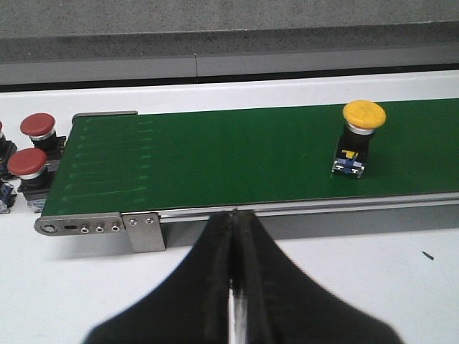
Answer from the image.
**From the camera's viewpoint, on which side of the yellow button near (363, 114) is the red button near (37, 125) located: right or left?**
left

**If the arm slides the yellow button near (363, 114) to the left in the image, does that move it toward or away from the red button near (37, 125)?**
toward

